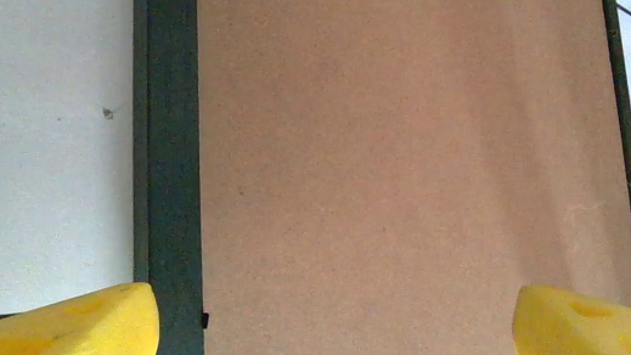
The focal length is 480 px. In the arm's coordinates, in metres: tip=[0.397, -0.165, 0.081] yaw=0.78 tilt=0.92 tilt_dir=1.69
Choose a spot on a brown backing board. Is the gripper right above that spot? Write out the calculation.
Brown backing board: at (412, 151)
Where the gripper would land: (199, 283)
Gap right in the picture ~ 0.100 m
Gap up in the picture ~ 0.051 m
Picture right, in the arm's axes = (cos(yaw), sin(yaw)) = (cos(0.78), sin(0.78)) = (0.711, 0.703)
Picture up, in the arm's axes = (-sin(yaw), cos(yaw)) = (-0.703, 0.711)
Move = gap right * picture right + gap up * picture up = 0.100 * (0.711, 0.703) + 0.051 * (-0.703, 0.711) = (0.035, 0.107) m
New position = tip + move = (0.397, -0.165) + (0.035, 0.107) = (0.432, -0.058) m
Distance to move = sqrt(0.035**2 + 0.107**2) = 0.113 m
Lined up (within 0.02 m)? 0.113 >= 0.02, so no
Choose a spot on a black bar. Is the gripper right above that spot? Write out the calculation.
Black bar: at (167, 190)
Where the gripper would land: (199, 283)
Gap right in the picture ~ -0.011 m
Gap up in the picture ~ 0.027 m
Picture right, in the arm's axes = (cos(yaw), sin(yaw)) = (cos(0.78), sin(0.78)) = (0.711, 0.703)
Picture up, in the arm's axes = (-sin(yaw), cos(yaw)) = (-0.703, 0.711)
Move = gap right * picture right + gap up * picture up = -0.011 * (0.711, 0.703) + 0.027 * (-0.703, 0.711) = (-0.027, 0.011) m
New position = tip + move = (0.397, -0.165) + (-0.027, 0.011) = (0.370, -0.154) m
Distance to move = sqrt((-0.027)**2 + 0.011**2) = 0.029 m
Lined up (within 0.02 m)? 0.029 >= 0.02, so no
